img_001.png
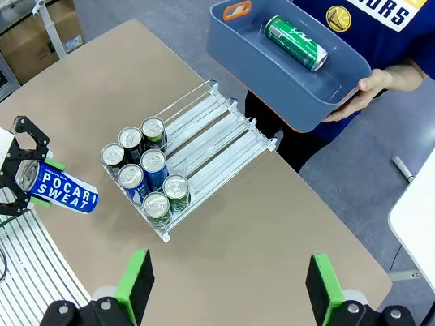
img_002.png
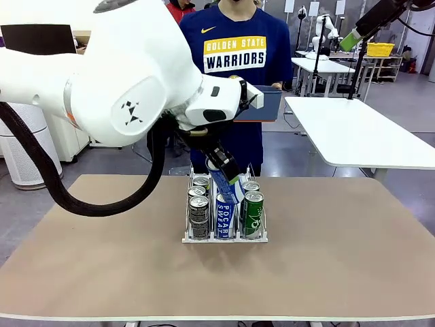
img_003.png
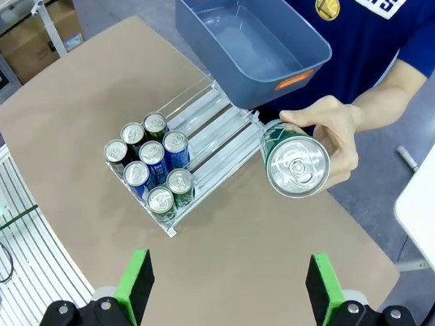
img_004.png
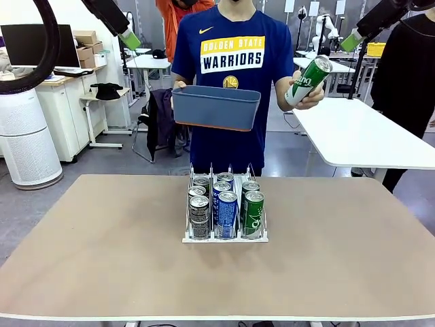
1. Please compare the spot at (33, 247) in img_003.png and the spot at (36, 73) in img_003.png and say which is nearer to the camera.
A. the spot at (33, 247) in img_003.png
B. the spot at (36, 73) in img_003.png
A.
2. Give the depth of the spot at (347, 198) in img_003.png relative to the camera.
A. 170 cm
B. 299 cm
A.
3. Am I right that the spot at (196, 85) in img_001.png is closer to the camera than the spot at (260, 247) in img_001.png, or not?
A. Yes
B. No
B.
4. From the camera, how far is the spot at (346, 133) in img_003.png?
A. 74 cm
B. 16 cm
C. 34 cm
C.
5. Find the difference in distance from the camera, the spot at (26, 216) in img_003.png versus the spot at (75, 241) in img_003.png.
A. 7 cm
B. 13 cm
B.
